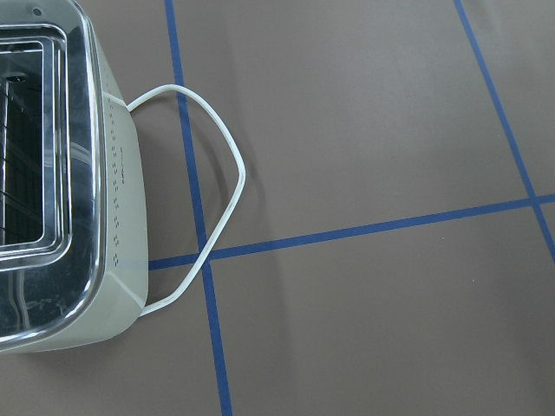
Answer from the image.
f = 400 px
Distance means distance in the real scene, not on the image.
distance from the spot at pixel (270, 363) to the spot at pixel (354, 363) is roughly 0.09 m
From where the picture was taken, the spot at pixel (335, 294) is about 0.43 m away.
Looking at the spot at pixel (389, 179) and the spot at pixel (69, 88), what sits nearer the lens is the spot at pixel (69, 88).
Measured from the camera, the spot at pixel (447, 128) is 0.51 m away.
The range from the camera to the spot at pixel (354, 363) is 0.41 m.
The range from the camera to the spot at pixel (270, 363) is 0.40 m.
